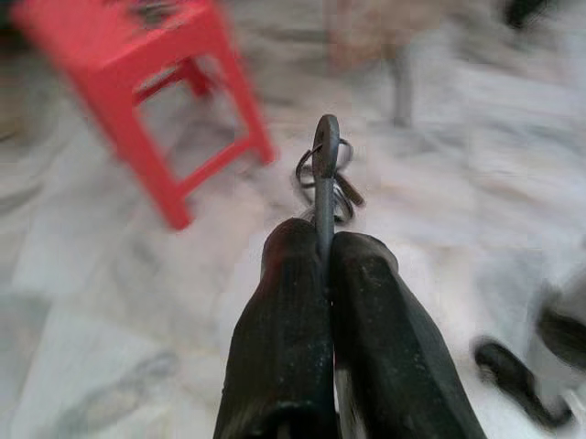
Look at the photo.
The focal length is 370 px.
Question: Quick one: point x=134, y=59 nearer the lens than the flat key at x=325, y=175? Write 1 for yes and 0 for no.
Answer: 0

